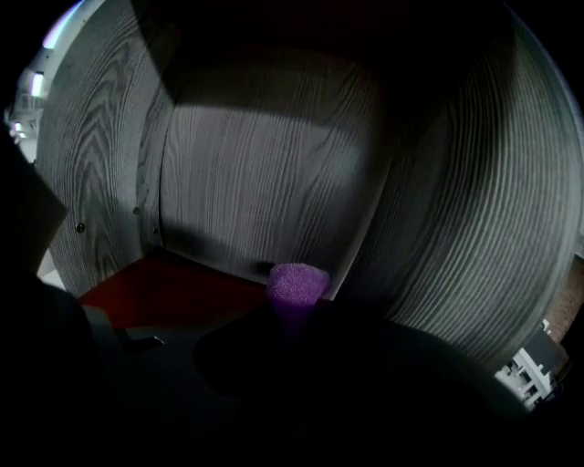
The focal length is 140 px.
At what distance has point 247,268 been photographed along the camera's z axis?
0.516 ft

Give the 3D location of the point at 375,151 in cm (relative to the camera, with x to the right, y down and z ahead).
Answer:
(7.8, -7.7, 10.7)

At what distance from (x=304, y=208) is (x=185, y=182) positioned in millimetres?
133

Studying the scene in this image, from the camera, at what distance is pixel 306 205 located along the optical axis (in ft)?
0.425

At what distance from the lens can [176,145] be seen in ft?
0.360

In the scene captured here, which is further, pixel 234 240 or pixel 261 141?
pixel 234 240

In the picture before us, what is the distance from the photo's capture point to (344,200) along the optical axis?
125mm

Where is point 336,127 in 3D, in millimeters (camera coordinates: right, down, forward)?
(39, -95, 102)

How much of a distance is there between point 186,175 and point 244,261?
0.117m

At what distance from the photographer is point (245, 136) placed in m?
0.109

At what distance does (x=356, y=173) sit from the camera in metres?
0.116

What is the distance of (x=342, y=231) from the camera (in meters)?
0.135

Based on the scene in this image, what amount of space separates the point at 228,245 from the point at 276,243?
0.057 m

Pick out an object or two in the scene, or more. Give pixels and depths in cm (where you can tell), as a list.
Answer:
- purple cloth (297, 285)
- grey back wall (265, 182): 12.4 cm

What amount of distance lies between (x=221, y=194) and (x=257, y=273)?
0.319 ft

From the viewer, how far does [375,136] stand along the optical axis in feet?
0.334
